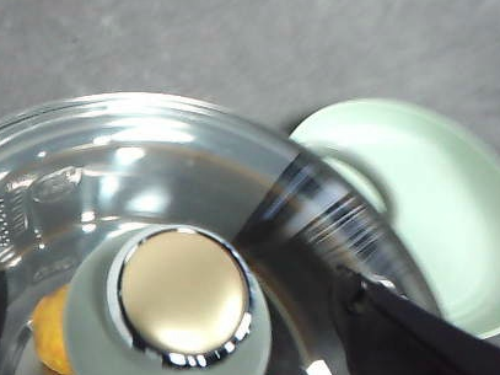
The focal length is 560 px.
**With respect to the gripper, is the lid at (60, 188) located on the left or on the right?**
Left

**Measure the gap from the fingertips to the pale green plate at (446, 192).**
Around 38.7cm

**How far must the jaws travel forward to reach the level of the lid at (60, 188)?**
Around 14.5cm

